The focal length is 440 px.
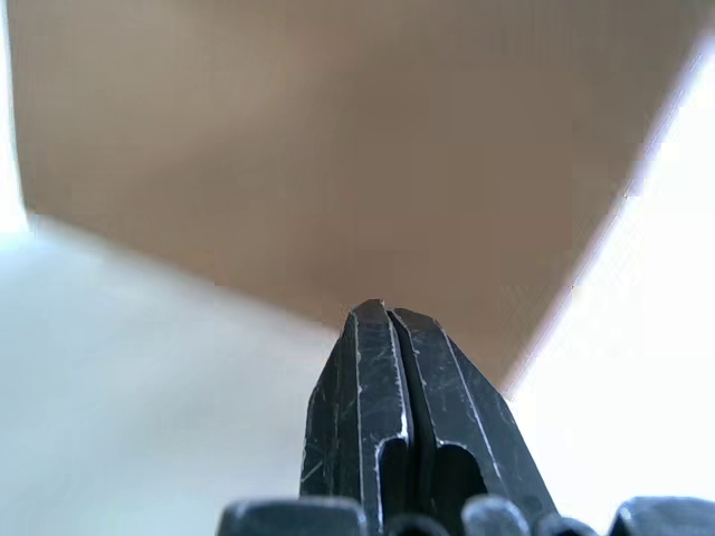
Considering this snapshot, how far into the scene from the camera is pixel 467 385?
0.066m

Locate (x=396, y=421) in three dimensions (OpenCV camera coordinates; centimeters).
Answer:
(0.6, 2.1, 5.9)

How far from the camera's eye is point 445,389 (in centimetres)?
6.4

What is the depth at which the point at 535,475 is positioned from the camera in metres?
0.057

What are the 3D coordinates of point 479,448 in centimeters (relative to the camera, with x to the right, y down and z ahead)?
(1.7, 2.4, 5.8)

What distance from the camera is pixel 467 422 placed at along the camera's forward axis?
0.061 m

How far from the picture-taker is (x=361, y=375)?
0.210 ft

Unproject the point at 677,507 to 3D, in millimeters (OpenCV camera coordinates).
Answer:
(37, 27, 50)

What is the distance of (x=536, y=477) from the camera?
57mm

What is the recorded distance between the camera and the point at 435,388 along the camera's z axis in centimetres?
6.4

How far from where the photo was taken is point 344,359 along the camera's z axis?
0.227 feet

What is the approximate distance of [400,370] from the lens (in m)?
0.066
